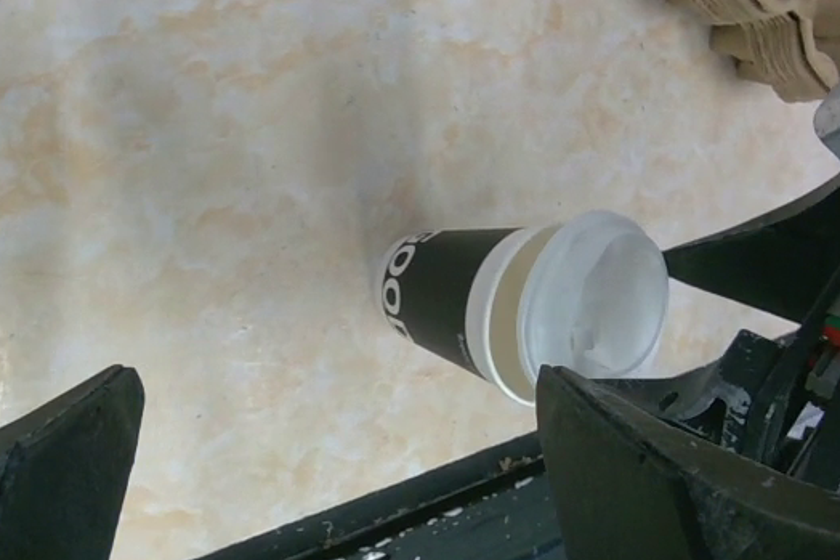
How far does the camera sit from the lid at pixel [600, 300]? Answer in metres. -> 0.300m.
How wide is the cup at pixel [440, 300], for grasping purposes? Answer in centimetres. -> 6.9cm.
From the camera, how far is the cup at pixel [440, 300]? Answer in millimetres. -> 336mm.
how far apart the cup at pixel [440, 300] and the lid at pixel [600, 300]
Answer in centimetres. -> 7.4cm.
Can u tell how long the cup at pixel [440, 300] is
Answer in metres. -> 0.137m.
